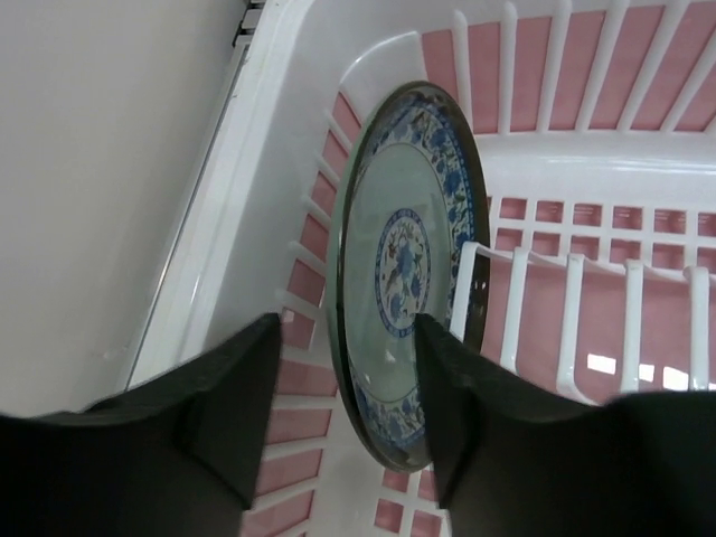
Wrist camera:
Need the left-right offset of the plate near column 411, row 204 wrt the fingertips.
2.6 centimetres to the right
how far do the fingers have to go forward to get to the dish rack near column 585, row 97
about 11.7 centimetres
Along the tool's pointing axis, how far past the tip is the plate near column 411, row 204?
about 5.3 centimetres
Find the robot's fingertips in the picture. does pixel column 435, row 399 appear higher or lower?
lower
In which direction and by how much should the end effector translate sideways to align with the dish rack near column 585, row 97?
11.5 centimetres to the right
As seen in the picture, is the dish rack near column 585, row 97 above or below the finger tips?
above
